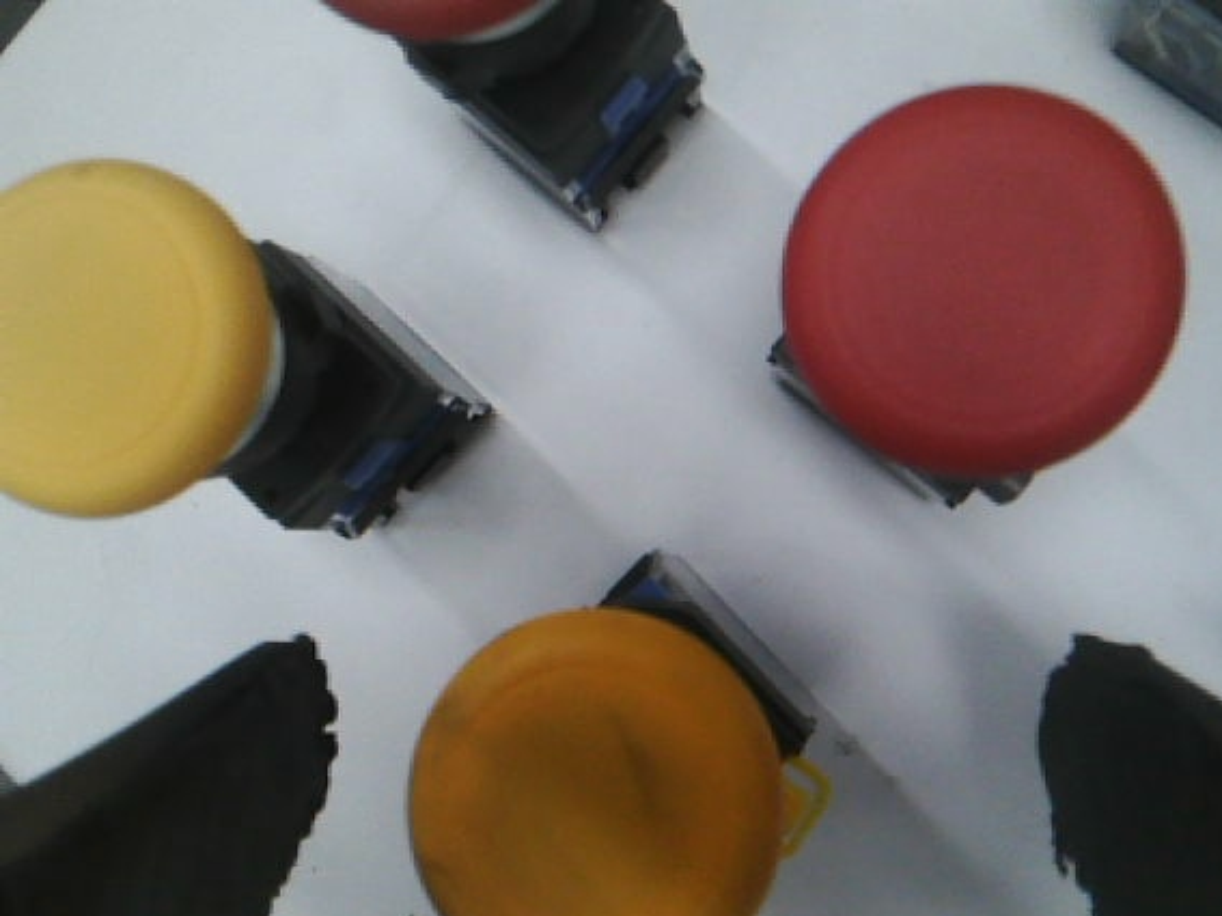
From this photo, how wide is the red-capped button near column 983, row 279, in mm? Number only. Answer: 40
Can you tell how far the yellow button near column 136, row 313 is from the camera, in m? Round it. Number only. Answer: 0.10
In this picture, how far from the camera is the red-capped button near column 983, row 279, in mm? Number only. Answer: 104
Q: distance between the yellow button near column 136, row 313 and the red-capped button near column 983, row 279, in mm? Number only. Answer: 80
